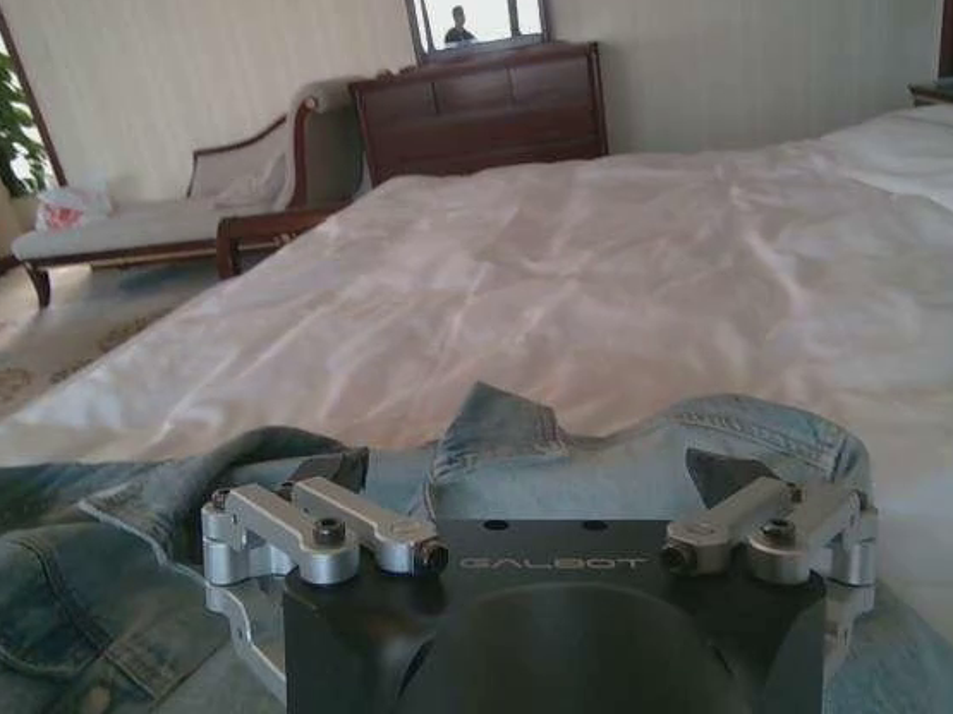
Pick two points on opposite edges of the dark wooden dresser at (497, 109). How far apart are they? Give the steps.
Physical span: about 110.5 cm
Endpoints: (361, 127), (601, 96)
Apparent span = sqrt((601 - 361)^2 + (127 - 96)^2) = 242 px
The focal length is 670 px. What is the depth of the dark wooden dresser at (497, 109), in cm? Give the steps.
Distance = focal length * physical span / apparent span = 670 * 110.5 / 242 = 305.9 cm
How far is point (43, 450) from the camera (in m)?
0.61
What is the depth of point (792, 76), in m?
3.18
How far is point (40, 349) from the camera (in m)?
2.85
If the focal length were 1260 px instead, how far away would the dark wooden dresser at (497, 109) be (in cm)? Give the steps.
Distance = focal length * physical span / apparent span = 1260 * 110.5 / 242 = 575.3 cm
